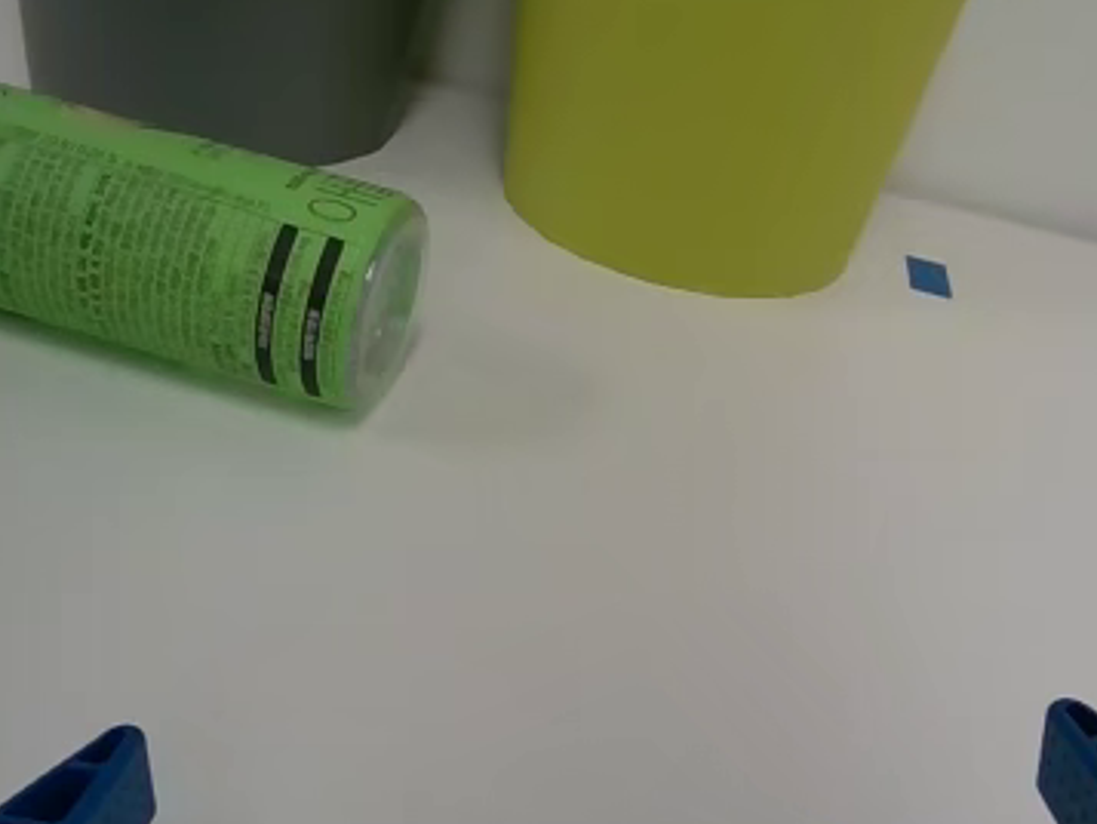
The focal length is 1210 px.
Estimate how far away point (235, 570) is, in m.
0.287
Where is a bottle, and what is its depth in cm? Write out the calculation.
Position in the image: (308, 284)
Edge pixels: (102, 339), (157, 131)
Size in the image = sqrt((157 - 102)^2 + (339 - 131)^2) = 215 px
True size ≈ 6.0 cm
Distance from the camera = focal length * true size / size in the image = 1210 * 6.0 / 215 = 33.8 cm
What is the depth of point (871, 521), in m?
0.361
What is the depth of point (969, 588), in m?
0.342
